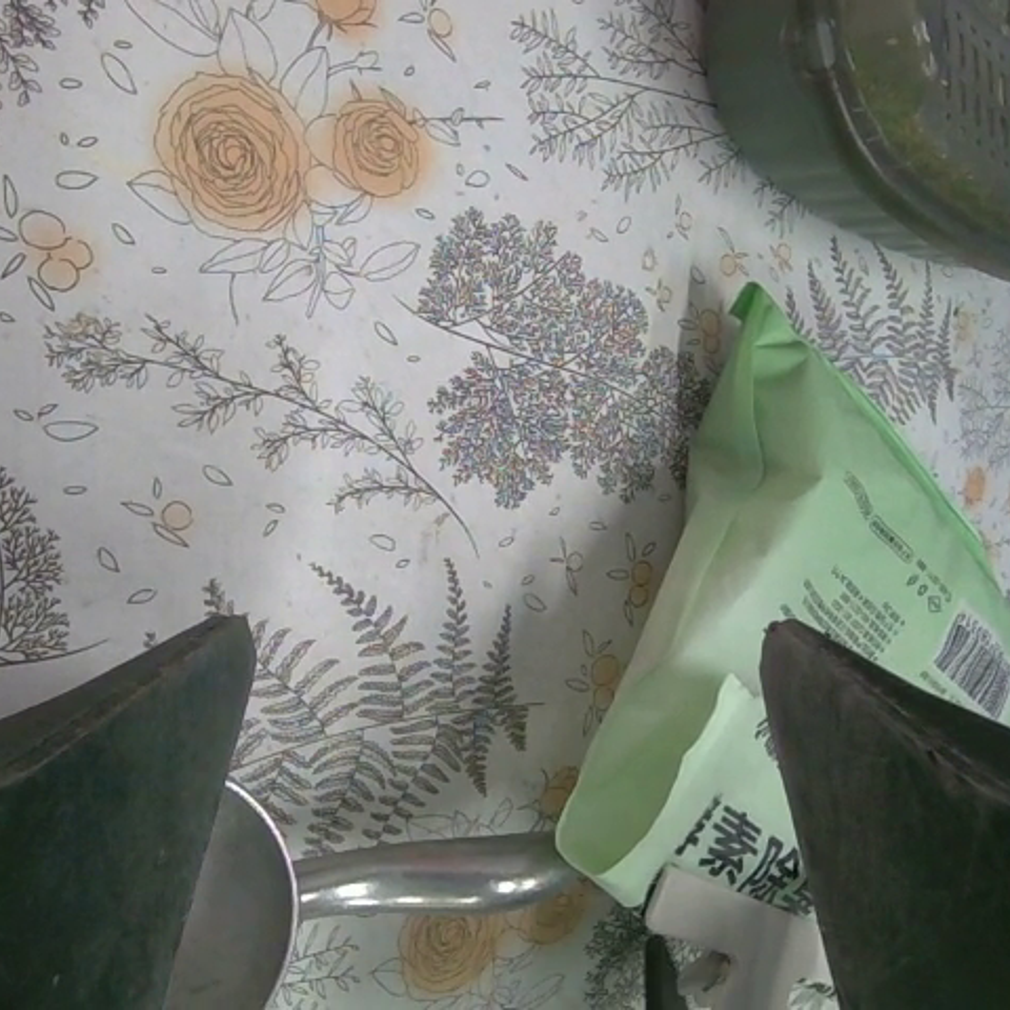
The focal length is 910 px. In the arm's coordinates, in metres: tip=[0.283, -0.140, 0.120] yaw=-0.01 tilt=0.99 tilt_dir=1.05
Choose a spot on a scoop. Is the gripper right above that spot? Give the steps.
Scoop: at (493, 874)
Where the gripper would land: (256, 566)
Error right in the picture ≈ 0.046 m
Error up in the picture ≈ -0.081 m
Picture right, in the arm's axes = (cos(yaw), sin(yaw)) = (cos(-0.01), sin(-0.01)) = (1.000, -0.010)
Picture up, in the arm's axes = (-sin(yaw), cos(yaw)) = (0.010, 1.000)
Move = error right × picture right + error up × picture up = 0.046 × (1.000, -0.010) + (-0.081) × (0.010, 1.000) = (0.045, -0.081) m
New position = tip + move = (0.283, -0.140) + (0.045, -0.081) = (0.328, -0.221) m
Distance to move = √(0.045² + (-0.081)²) = 0.093 m
Lined up (within 0.02 m)? 0.093 ≥ 0.02, so no
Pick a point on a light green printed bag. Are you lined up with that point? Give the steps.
Light green printed bag: at (827, 537)
Where the gripper would land: (256, 566)
Error right in the picture ≈ 0.179 m
Error up in the picture ≈ 0.002 m
Picture right, in the arm's axes = (cos(yaw), sin(yaw)) = (cos(-0.01), sin(-0.01)) = (1.000, -0.010)
Picture up, in the arm's axes = (-sin(yaw), cos(yaw)) = (0.010, 1.000)
Move = error right × picture right + error up × picture up = 0.179 × (1.000, -0.010) + 0.002 × (0.010, 1.000) = (0.179, 0.000) m
New position = tip + move = (0.283, -0.140) + (0.179, 0.000) = (0.462, -0.140) m
Distance to move = √(0.179² + 0.000²) = 0.179 m
Lined up (within 0.02 m)? 0.179 ≥ 0.02, so no
